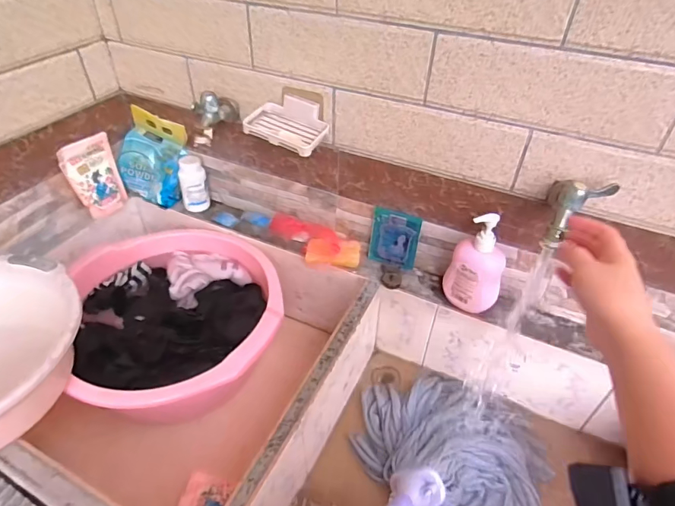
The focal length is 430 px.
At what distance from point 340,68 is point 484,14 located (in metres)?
0.220

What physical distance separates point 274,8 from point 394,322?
0.586m

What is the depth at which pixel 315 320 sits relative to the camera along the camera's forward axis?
3.179 ft

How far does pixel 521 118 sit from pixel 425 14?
0.627ft

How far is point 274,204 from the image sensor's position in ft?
3.046

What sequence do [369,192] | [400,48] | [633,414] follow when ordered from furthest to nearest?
1. [369,192]
2. [400,48]
3. [633,414]

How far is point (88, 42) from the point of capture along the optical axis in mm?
838

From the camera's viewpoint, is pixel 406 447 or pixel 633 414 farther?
pixel 406 447

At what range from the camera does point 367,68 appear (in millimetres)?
651

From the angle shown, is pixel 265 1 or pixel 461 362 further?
pixel 461 362

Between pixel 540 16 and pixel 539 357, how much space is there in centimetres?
52.5

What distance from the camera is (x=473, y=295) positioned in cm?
72.8

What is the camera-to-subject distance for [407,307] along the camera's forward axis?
2.672ft

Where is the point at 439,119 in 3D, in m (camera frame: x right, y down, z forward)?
(0.153, -0.199, 0.647)

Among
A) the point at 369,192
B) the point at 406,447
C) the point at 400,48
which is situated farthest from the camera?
the point at 369,192

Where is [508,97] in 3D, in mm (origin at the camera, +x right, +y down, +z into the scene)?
(232, -210, 587)

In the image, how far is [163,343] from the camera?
0.738 meters

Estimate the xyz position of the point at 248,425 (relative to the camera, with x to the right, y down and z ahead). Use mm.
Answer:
(-173, 333, 833)

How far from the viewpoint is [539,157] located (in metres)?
0.617

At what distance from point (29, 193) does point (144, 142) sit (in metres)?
0.244

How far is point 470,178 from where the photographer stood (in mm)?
682

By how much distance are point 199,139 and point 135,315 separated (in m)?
0.359

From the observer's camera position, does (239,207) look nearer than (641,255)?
No
